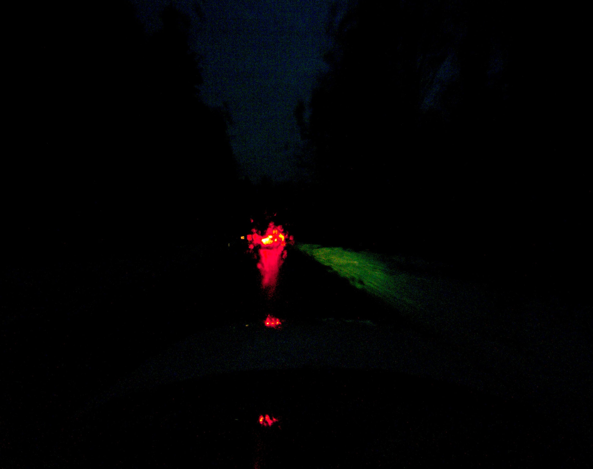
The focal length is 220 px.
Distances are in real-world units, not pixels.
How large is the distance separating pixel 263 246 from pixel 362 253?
15.7 meters

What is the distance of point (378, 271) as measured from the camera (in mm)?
8101

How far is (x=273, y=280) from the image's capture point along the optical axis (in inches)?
291

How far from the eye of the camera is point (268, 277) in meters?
7.71

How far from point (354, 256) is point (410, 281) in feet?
18.6

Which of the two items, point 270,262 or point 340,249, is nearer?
point 270,262

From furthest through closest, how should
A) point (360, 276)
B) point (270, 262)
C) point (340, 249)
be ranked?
point (340, 249), point (270, 262), point (360, 276)

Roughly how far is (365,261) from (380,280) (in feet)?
11.7

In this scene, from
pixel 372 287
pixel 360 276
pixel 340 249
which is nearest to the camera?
pixel 372 287

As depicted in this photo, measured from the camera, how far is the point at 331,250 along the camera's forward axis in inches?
598

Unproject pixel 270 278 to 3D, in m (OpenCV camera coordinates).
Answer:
(-1.05, 1.55, 7.70)

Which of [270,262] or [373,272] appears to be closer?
[373,272]

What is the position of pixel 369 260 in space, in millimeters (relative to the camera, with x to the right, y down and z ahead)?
(3323, 1288, 10650)

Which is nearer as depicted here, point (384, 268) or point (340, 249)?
point (384, 268)

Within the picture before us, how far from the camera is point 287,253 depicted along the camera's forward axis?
17272 millimetres

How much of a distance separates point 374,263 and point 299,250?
11.4 m

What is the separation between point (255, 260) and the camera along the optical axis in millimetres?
13358

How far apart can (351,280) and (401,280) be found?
4.83 ft

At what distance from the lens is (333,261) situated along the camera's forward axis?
11628 mm

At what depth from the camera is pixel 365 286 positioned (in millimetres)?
6408

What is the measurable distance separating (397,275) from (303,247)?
1524 cm

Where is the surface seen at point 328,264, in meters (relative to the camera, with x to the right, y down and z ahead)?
(1.34, 1.48, 10.68)

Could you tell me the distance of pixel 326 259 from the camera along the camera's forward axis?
12.7m
